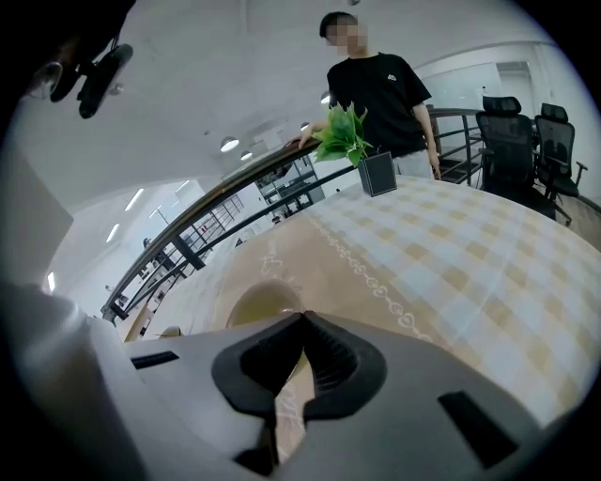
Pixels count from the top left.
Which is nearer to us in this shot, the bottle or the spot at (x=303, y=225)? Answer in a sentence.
This photo doesn't show any bottle.
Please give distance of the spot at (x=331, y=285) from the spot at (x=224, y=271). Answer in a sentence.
Between the spot at (x=331, y=285) and the spot at (x=224, y=271), the distance is 366 millimeters.
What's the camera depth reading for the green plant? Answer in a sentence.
Judging by eye, the green plant is 287 millimeters from the camera.
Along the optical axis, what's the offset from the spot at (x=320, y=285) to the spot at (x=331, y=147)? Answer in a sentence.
With the spot at (x=320, y=285) set to zero depth, the spot at (x=331, y=147) sits at 73 millimeters.
